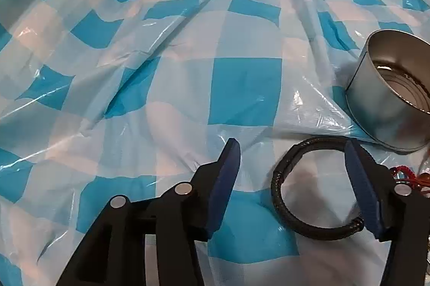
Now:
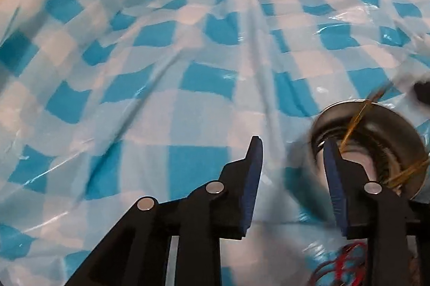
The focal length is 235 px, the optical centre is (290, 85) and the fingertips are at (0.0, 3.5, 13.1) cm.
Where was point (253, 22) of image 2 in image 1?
out of view
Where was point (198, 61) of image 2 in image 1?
out of view
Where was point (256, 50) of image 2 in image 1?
out of view
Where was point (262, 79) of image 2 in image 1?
[306, 14]
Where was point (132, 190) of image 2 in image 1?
[163, 103]
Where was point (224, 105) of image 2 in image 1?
[272, 27]
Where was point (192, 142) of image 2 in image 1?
[241, 55]
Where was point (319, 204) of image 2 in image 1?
[367, 121]
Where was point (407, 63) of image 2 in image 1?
[429, 24]
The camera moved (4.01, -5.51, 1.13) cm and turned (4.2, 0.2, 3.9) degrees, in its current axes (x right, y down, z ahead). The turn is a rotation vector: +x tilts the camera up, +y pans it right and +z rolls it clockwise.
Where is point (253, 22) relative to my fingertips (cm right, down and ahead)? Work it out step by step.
In image 1: out of view, so can't triangulate
Estimated depth ≈ 30.0 cm
Right of the camera ≈ -4.9 cm
Down from the camera ≈ -8.4 cm
Offset = (right, down, depth) - fingertips = (-4.9, -8.4, 30.0) - (0.0, 3.5, 13.1) = (-4.9, -11.9, 16.9) cm
Between the fingers? no
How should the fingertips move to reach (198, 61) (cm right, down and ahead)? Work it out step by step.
In image 1: out of view, so can't triangulate
Estimated depth ≈ 24.4 cm
Right of the camera ≈ -10.2 cm
Down from the camera ≈ -2.7 cm
Offset = (right, down, depth) - fingertips = (-10.2, -2.7, 24.4) - (0.0, 3.5, 13.1) = (-10.2, -6.2, 11.3) cm
Between the fingers? no
